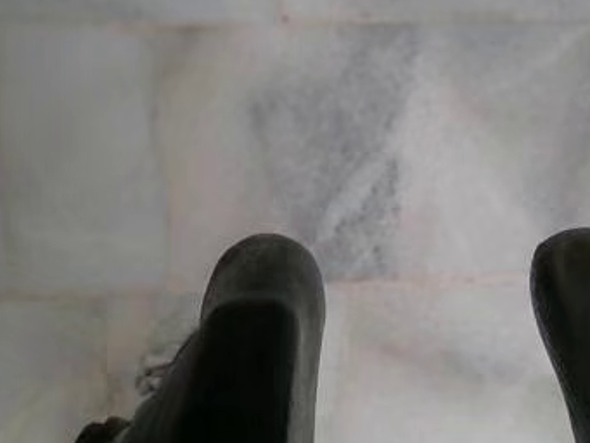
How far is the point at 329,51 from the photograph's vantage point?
66.4 cm

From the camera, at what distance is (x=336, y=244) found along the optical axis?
0.657 meters

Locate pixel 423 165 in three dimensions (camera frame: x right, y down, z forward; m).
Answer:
(0.123, -0.053, 0.659)

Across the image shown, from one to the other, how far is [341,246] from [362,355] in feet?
0.343

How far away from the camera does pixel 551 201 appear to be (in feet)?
2.162

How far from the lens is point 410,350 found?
653 millimetres

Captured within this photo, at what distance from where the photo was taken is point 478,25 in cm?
66.6

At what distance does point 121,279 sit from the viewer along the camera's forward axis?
0.656 metres

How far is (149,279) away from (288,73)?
23.3 cm

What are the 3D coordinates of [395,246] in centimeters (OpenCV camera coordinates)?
(9.6, 2.4, 65.7)

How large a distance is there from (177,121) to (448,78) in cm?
26.2

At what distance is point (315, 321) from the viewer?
3.22 inches

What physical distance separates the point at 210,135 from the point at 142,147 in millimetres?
64

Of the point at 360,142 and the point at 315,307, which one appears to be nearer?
the point at 315,307

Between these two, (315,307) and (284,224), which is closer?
(315,307)

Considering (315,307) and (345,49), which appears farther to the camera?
(345,49)

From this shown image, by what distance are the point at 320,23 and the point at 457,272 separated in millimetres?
271

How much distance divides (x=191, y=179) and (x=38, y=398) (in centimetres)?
24.7

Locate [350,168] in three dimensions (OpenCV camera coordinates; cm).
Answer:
(5.4, -5.0, 65.9)

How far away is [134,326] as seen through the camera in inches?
25.78

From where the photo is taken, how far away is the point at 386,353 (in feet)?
2.143
